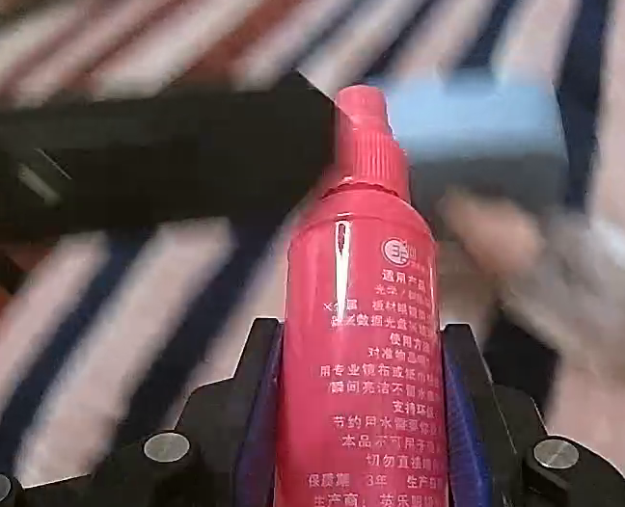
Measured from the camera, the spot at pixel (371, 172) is 11.3 centimetres away.
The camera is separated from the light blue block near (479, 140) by 19.9 centimetres.
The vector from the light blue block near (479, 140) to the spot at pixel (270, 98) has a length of 14.4 centimetres.
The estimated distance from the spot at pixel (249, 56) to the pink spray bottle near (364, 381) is 41.4 centimetres.
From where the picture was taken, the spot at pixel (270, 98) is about 7.2 centimetres away.
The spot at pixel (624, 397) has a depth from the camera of 18.6 centimetres.
